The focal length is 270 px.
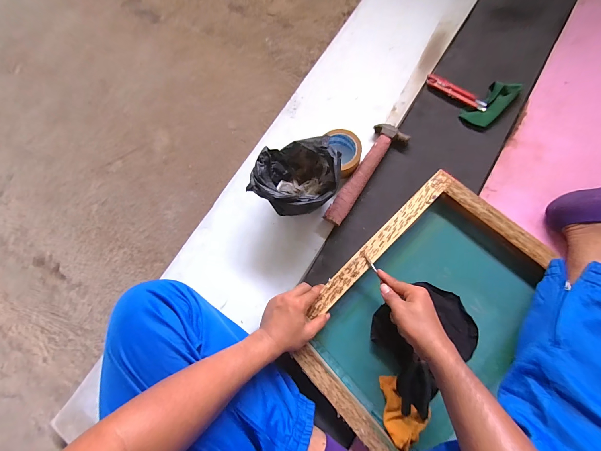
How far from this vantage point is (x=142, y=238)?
26.73 inches

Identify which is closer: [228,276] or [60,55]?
[228,276]

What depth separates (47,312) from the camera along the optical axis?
65.1cm

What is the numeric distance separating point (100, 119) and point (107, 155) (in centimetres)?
12.4

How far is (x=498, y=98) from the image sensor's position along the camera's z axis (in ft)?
1.97

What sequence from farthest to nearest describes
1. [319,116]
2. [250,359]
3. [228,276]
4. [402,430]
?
[319,116]
[228,276]
[402,430]
[250,359]

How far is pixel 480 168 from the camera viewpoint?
593 mm

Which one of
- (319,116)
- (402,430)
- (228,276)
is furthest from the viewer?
(319,116)

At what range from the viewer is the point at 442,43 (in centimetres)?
66.8

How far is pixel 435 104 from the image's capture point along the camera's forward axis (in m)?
0.64

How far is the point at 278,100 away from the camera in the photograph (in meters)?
0.73

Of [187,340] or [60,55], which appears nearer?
[187,340]

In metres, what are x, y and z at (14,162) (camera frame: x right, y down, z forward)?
(-0.809, -0.179, 0.778)

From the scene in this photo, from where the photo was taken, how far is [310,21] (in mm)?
754

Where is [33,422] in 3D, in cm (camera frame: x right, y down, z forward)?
(-55.7, 41.2, 57.4)

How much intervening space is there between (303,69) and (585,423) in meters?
0.84

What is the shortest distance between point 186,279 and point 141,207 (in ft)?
0.78

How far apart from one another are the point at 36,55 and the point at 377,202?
3.674 feet

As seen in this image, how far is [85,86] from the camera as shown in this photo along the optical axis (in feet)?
2.65

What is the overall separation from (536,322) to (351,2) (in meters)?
0.86

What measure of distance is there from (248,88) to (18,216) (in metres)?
0.70

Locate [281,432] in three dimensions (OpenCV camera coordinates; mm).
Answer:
(-31, 340, 452)
